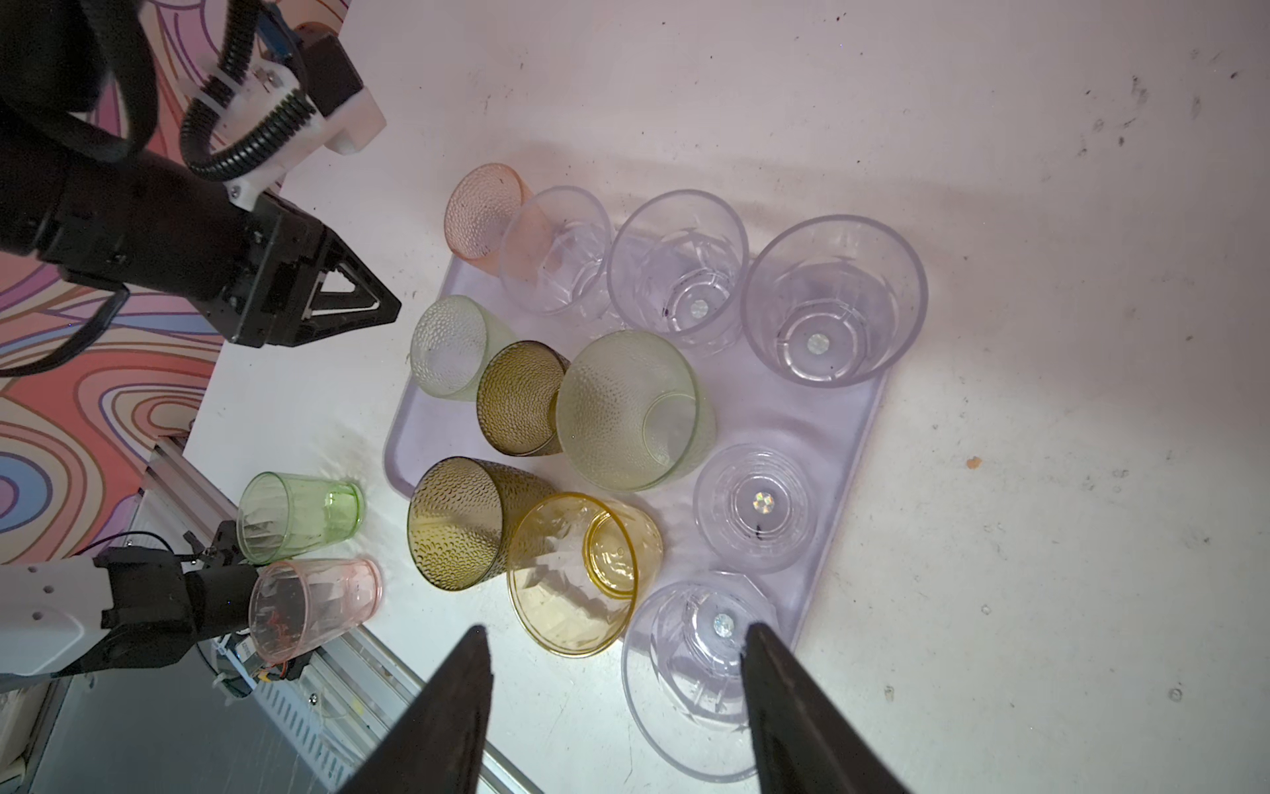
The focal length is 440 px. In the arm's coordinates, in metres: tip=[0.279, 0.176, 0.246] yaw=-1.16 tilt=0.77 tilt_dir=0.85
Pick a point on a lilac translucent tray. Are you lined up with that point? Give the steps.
Lilac translucent tray: pixel (813, 423)
Spot straight below the gripper: (734, 544)
Offset right in the image ≈ 0.057 m
Offset up in the image ≈ 0.073 m
Image right, in the arm's axes = (cos(yaw), sin(yaw)) = (cos(-1.16), sin(-1.16)) = (0.399, -0.917)
Image up, in the arm's axes = (-sin(yaw), cos(yaw)) = (0.917, 0.399)
Move = offset right · image right + offset up · image up = 0.057 · (0.399, -0.917) + 0.073 · (0.917, 0.399) = (0.090, -0.023) m
Goal = tip + move = (0.279, 0.176) + (0.090, -0.023) = (0.369, 0.153) m
Distance to move = √(0.090² + (-0.023)²) = 0.093 m
Lined up (within 0.02 m)? 0.093 ≥ 0.02, so no
